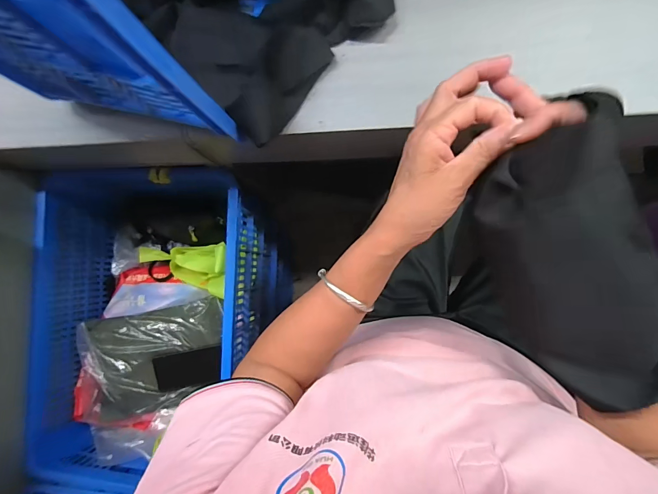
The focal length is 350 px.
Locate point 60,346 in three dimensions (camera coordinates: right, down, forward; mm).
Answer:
(-562, 208, 686)

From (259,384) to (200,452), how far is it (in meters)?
0.086

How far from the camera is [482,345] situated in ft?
1.447

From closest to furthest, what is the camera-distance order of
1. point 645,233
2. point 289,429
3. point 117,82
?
1. point 289,429
2. point 645,233
3. point 117,82

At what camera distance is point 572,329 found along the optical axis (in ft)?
0.982

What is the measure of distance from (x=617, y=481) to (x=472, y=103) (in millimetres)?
272

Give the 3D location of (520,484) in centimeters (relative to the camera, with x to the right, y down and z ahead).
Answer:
(11.5, 14.4, 21.7)

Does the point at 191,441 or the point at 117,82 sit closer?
the point at 191,441

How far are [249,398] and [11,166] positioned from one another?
2.107 ft

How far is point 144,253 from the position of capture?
0.815 metres

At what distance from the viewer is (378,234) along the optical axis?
0.301 m

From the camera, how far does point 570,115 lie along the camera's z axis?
0.843 ft

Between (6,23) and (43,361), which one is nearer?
(6,23)

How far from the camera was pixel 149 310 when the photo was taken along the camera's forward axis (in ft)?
2.522

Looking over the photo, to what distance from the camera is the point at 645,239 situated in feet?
0.922

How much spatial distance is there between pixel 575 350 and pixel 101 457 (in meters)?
0.873

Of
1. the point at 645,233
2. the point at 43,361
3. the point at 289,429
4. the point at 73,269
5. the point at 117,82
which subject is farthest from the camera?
the point at 73,269

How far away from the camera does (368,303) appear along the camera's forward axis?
345 millimetres

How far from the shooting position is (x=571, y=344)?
0.306 metres

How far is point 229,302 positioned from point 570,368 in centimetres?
48.2

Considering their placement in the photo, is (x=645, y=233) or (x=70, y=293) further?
(x=70, y=293)

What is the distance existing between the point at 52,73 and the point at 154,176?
24.3 cm

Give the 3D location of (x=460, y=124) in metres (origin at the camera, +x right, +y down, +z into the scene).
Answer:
(0.101, -0.094, 0.290)
